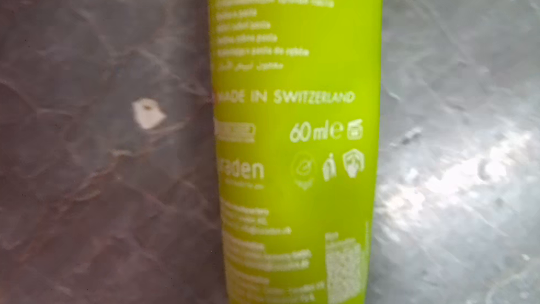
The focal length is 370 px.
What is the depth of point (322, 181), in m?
0.072
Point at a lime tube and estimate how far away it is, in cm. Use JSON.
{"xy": [294, 82], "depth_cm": 6.9}
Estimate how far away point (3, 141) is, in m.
0.092
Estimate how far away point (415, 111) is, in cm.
9.3
